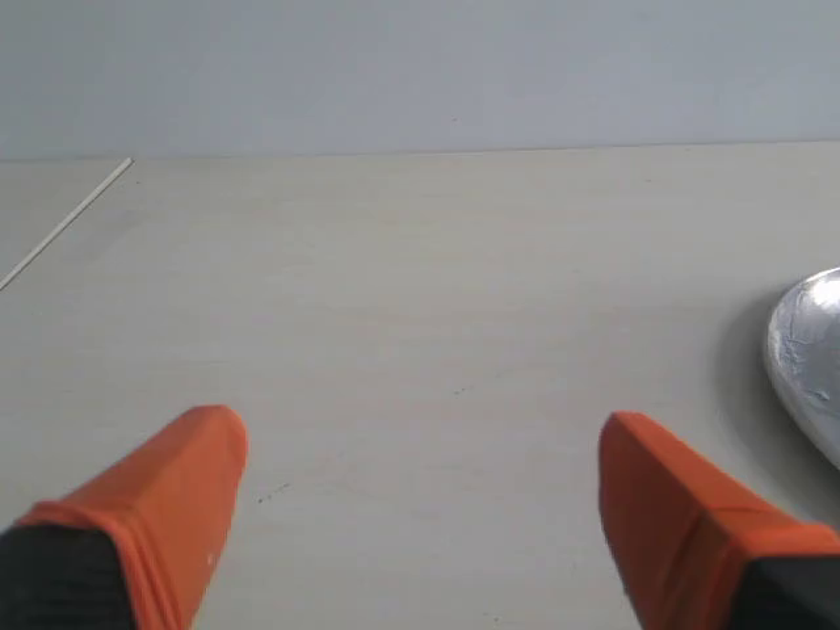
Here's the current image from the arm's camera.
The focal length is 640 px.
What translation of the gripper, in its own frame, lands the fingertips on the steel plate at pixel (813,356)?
22.0 centimeters to the right, 9.4 centimeters down and 22.9 centimeters forward
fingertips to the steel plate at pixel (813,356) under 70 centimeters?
yep
